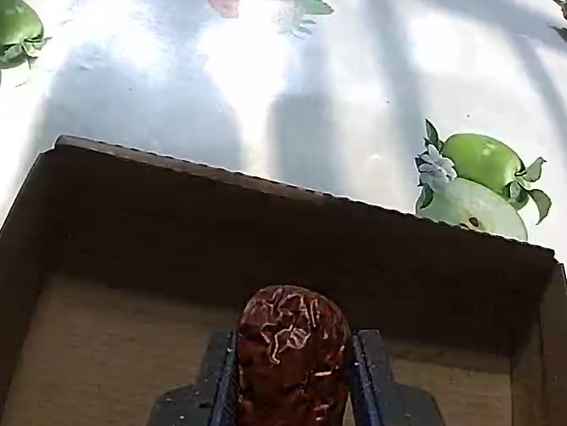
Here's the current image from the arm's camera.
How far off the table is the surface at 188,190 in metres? 0.031 m
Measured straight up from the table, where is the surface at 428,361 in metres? 0.000 m
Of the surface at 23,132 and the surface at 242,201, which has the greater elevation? the surface at 242,201
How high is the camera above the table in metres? 0.185 m
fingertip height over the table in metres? 0.059 m
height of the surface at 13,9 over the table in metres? 0.016 m
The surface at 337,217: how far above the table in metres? 0.034 m
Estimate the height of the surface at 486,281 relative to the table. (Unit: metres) 0.016 m
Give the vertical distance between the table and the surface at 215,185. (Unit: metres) 0.036 m
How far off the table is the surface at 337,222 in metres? 0.031 m
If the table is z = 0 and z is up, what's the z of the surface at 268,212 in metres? 0.029 m
